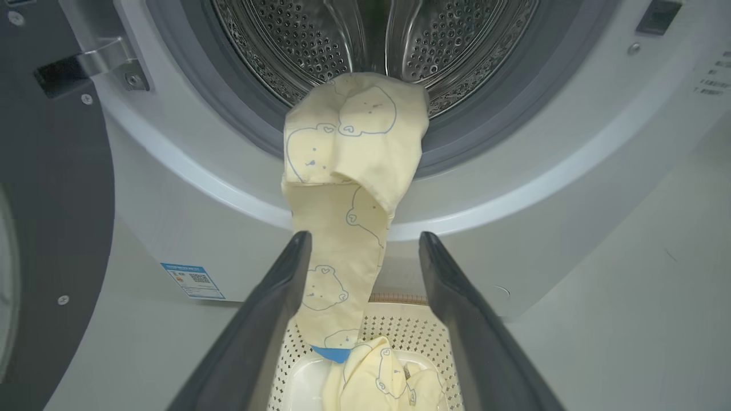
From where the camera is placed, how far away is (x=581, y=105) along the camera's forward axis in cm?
23.1

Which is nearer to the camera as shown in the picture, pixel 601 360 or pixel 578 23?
pixel 578 23

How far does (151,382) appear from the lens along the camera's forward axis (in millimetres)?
405

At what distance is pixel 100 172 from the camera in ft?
0.667

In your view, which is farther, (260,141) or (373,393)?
(373,393)

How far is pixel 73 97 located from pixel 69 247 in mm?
105

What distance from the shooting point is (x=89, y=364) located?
0.407 m

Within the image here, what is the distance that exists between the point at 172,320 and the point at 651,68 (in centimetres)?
68.5

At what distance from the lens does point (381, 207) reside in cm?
26.9

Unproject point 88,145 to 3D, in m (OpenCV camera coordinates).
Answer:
(-0.201, -0.038, 0.192)

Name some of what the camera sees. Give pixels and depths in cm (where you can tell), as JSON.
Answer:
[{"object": "washing machine door", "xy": [51, 170]}, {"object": "blue sticker", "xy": [192, 280], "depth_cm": 40.8}, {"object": "drum", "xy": [372, 34]}]

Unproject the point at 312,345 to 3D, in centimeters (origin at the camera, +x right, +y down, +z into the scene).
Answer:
(-7.5, 20.7, 39.0)

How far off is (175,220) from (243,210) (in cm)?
8.4

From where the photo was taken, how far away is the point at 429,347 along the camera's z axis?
1.412ft

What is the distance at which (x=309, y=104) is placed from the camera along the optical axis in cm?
27.6

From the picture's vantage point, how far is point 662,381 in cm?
43.2

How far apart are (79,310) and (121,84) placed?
18.4cm

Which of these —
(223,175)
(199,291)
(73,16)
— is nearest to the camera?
(73,16)
